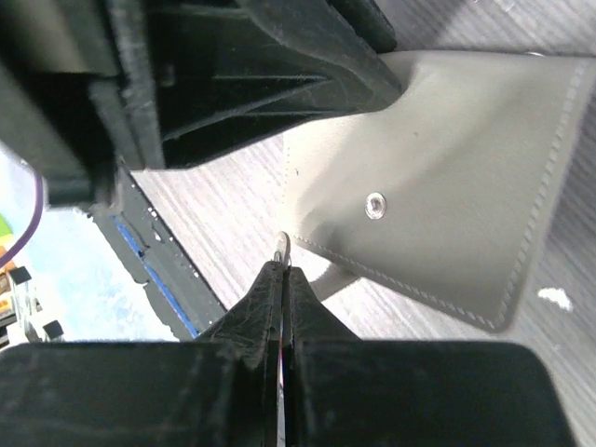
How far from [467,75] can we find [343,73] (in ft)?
0.130

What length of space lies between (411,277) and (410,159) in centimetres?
3.8

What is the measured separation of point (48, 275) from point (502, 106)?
66.6 cm

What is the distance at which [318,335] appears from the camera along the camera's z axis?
0.080 metres

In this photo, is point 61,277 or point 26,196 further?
point 61,277

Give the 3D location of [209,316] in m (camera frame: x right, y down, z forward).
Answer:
(-0.067, 0.071, 0.306)

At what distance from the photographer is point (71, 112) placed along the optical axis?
0.075 meters

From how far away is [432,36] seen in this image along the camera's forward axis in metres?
0.129

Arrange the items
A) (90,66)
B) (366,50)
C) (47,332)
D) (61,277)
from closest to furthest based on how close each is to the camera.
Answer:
(90,66) < (366,50) < (61,277) < (47,332)

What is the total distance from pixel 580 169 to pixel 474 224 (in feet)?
0.112

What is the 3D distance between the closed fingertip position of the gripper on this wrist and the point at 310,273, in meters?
0.055

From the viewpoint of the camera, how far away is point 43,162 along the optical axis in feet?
0.258

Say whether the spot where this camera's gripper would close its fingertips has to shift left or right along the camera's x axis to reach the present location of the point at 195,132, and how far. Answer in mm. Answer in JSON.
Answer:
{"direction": "left", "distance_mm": 25}

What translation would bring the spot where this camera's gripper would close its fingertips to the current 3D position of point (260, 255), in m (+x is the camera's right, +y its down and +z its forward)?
(-0.017, 0.001, 0.086)

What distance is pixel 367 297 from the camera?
0.629 feet

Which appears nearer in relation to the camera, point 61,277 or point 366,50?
point 366,50

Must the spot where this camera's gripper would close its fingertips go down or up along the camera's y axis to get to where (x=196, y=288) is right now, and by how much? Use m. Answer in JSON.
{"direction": "down", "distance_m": 0.032}

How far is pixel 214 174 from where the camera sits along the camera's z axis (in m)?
0.234

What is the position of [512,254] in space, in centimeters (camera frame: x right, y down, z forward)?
(5.9, 0.9, 11.1)

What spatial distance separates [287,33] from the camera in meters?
0.074

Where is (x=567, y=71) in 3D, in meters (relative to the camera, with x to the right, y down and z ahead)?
(0.070, -0.039, 0.104)

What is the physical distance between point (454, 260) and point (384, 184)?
0.115ft

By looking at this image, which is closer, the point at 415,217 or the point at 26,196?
the point at 415,217

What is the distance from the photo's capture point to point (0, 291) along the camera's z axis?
2.975 metres

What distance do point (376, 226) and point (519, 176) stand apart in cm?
4.7

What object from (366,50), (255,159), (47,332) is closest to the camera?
(366,50)

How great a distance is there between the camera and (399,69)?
13.4 centimetres
